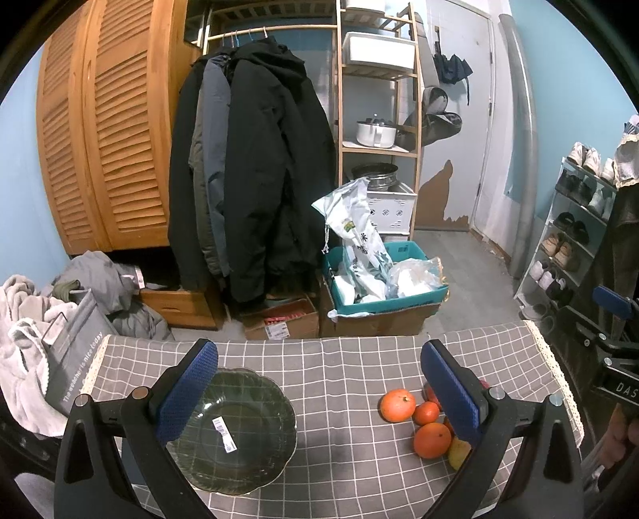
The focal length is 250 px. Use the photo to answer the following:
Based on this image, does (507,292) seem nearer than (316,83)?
No

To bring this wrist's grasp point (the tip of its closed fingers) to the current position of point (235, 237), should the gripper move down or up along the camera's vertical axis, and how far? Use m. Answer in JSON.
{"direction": "up", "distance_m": 0.115}

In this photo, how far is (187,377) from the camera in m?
0.082

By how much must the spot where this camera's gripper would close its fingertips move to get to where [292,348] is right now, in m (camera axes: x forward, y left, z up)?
(0.351, 0.052, -0.128)

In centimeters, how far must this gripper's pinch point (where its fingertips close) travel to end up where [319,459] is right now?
31.0

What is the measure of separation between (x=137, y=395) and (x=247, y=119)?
0.608 m

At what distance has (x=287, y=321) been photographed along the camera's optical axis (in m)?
0.831

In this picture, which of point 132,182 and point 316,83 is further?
point 316,83

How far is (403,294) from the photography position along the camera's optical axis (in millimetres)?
680

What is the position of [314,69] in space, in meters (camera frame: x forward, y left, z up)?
(0.792, 0.017, 0.858)

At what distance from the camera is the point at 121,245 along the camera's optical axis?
701 mm

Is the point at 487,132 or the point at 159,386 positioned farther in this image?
the point at 487,132

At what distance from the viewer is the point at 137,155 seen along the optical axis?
0.533 meters

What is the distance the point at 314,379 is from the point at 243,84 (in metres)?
0.689

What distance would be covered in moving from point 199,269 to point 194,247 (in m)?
0.071

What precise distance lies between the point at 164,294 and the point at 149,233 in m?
0.273

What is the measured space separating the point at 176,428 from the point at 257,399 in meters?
0.373

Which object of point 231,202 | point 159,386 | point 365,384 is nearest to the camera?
point 159,386

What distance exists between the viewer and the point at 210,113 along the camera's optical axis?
19.00 inches

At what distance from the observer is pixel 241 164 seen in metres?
0.529

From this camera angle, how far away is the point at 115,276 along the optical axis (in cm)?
64.2

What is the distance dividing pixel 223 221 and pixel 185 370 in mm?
575

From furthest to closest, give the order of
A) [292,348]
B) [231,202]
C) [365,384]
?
[231,202] > [292,348] > [365,384]

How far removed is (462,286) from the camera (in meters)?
1.235

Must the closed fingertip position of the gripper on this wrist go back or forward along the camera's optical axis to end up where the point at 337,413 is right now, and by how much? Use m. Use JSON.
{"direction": "forward", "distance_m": 0.236}

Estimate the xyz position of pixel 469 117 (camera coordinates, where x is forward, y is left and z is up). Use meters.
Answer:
(1.269, -1.101, 1.102)

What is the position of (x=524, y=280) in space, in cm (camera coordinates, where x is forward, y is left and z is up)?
(104.1, -118.8, -6.2)
